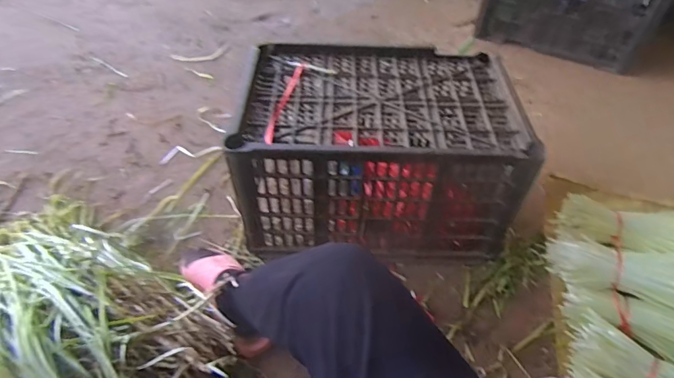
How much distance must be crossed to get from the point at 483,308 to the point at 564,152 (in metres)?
0.536

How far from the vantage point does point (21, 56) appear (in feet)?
4.330

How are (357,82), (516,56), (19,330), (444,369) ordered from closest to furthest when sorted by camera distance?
(444,369) → (19,330) → (357,82) → (516,56)

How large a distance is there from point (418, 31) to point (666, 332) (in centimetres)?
114.0

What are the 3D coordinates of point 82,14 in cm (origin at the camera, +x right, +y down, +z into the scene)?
(-87.1, -59.6, 148.8)

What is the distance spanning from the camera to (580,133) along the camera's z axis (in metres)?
1.199

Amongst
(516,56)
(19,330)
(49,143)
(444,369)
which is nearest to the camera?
(444,369)

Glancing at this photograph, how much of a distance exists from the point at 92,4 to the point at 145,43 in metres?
0.324

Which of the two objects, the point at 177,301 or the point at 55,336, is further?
the point at 177,301

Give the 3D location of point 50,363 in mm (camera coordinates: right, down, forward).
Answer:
(-380, 231, 577)

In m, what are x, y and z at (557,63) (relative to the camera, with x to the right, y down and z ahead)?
(0.707, -0.403, 1.395)

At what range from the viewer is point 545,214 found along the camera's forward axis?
0.986 metres

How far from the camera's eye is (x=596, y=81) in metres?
1.372

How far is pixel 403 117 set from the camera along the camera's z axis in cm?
75.6

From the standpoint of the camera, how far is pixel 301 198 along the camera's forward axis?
2.464ft

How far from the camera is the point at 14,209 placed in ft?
2.986

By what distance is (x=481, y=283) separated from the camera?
83.3 cm

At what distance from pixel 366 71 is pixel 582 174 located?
592 millimetres

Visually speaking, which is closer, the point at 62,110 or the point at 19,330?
the point at 19,330

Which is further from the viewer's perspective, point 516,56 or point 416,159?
point 516,56

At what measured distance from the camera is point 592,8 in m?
1.278

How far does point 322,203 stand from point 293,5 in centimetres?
110.9

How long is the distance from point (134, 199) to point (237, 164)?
0.395 metres
